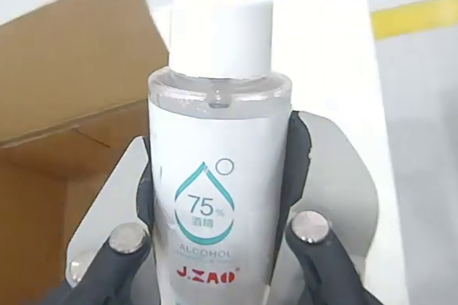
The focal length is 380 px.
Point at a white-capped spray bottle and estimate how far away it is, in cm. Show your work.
Pixel: (221, 109)
Endpoints: (150, 111), (289, 111)
Apparent span = 289 - 150 = 139 px
Actual span ~ 3.8 cm
Distance from the camera = focal length * actual span / apparent span = 380 * 3.8 / 139 = 10.4 cm
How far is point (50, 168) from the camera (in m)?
0.536
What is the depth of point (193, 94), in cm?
9.5
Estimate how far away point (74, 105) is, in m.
0.404
